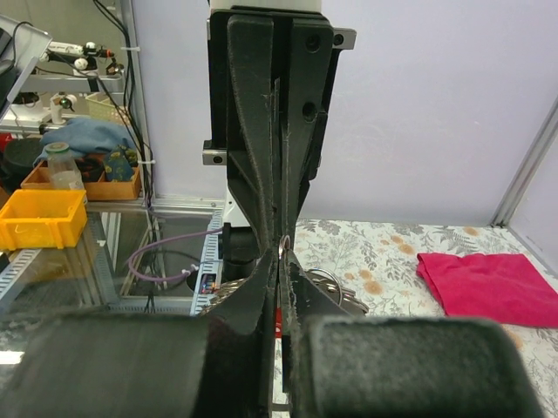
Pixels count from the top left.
The distance from the capped bottle @ (58, 165) to the orange tray @ (88, 185) is 9.6 cm.
The surface at (173, 60) and the surface at (5, 268) are 54.2 cm apart.
The capped bottle @ (58, 165) sits 75.4 cm from the camera.
